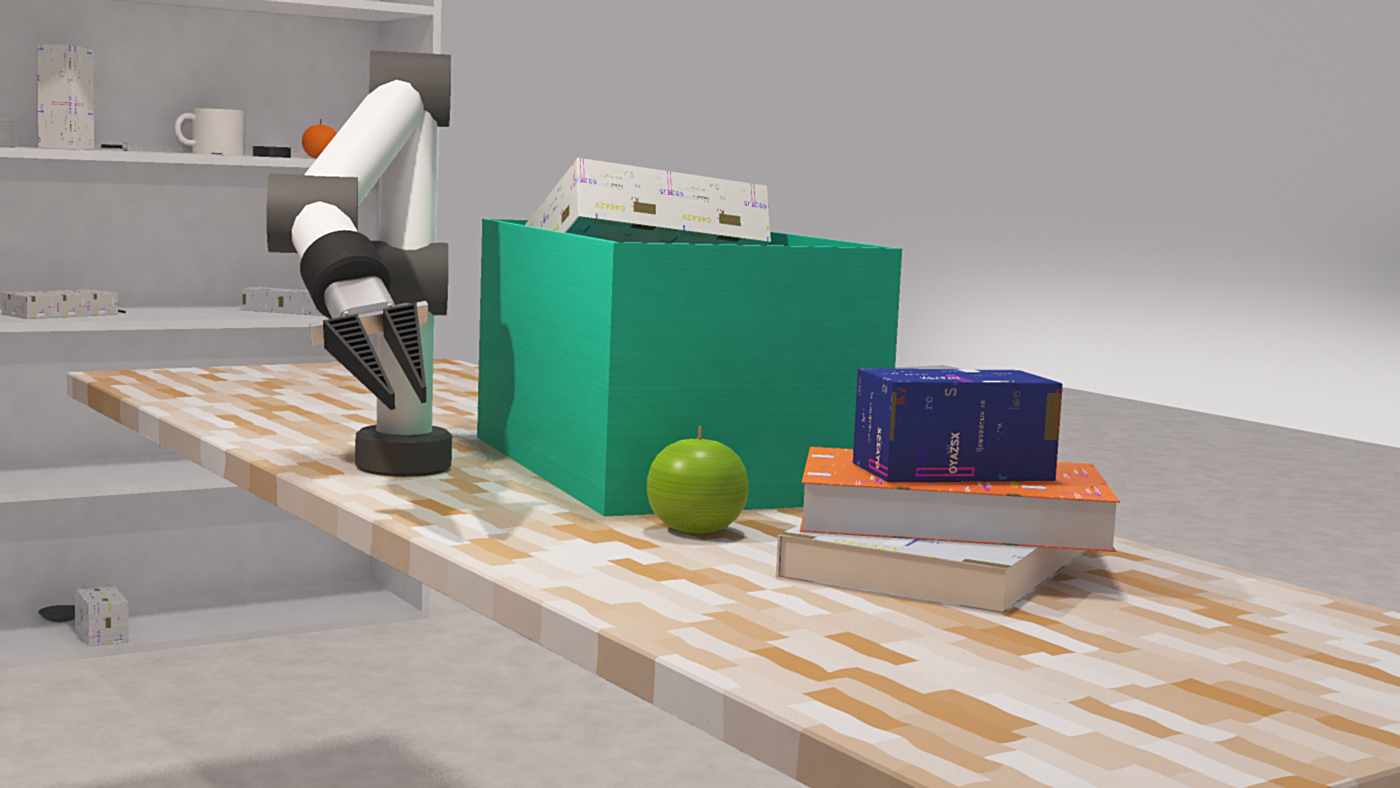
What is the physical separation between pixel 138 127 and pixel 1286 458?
12.932ft

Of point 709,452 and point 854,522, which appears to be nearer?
point 854,522

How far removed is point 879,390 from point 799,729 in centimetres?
38.7

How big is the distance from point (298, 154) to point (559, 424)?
1989 mm

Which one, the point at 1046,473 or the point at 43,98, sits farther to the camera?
the point at 43,98

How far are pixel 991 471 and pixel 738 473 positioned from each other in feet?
0.64

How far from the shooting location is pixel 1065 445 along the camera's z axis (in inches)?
222.51

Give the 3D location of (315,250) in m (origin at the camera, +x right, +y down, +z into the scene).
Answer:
(-0.299, -0.112, 1.308)

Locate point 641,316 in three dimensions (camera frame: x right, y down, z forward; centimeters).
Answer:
(-4.7, -6.2, 134.0)

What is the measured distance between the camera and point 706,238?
1.57 m

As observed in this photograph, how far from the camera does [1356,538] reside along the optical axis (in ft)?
14.30

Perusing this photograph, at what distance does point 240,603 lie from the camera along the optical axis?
3.25 metres

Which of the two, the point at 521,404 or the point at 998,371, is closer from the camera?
the point at 998,371

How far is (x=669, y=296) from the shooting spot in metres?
1.35

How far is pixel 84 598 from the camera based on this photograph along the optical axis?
2.96 metres

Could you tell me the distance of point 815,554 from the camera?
1.17 m

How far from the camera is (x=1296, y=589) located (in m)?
1.21
